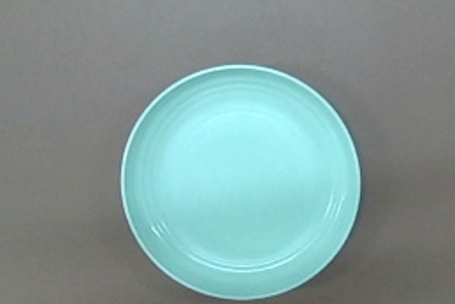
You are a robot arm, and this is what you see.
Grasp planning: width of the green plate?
Around 7.8 inches
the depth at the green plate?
Around 22.9 inches
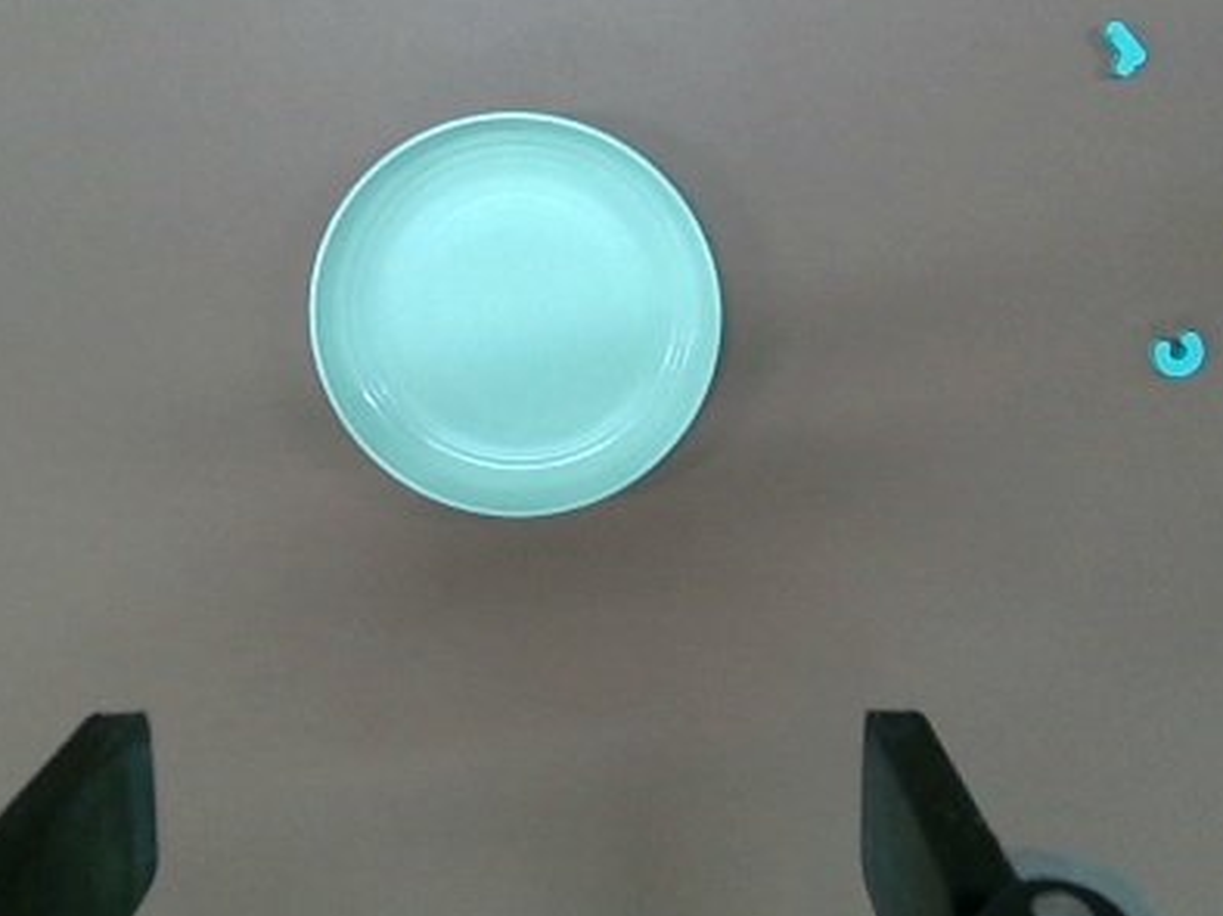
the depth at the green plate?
Around 23.5 inches
